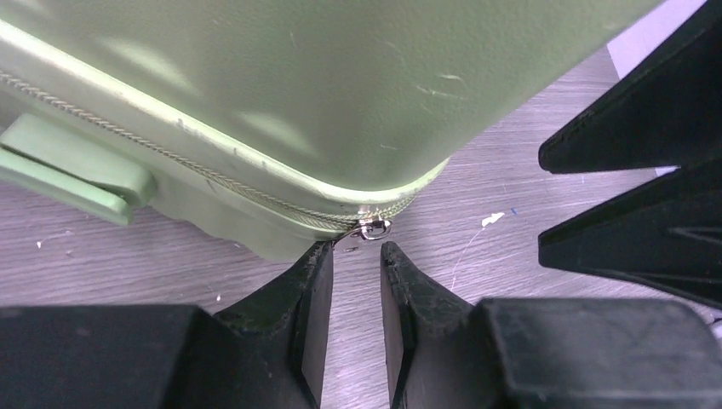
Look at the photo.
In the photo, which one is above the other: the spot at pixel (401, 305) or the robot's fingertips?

the robot's fingertips

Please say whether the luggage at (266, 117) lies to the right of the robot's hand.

no

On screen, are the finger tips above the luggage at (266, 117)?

no

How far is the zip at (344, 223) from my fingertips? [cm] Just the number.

2.9

